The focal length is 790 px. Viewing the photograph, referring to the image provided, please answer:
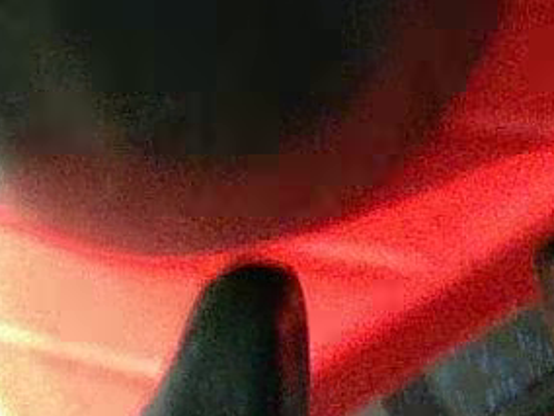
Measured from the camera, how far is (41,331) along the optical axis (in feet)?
0.982

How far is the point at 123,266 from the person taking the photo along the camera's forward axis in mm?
290

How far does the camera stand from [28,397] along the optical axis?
29.2 cm

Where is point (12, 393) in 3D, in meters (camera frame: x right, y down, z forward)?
(-0.096, 0.068, 0.295)

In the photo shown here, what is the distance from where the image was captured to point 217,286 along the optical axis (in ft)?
0.272

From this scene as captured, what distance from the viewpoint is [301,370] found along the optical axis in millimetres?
82

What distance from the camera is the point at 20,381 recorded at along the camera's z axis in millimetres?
296

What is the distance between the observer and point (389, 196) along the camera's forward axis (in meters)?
0.271

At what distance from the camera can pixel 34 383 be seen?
11.54 inches

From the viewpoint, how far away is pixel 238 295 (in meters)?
0.080
